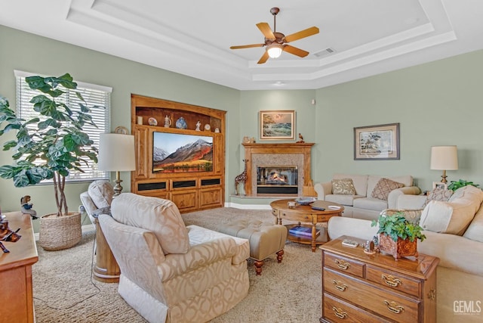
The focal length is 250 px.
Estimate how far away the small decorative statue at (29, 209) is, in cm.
289.3
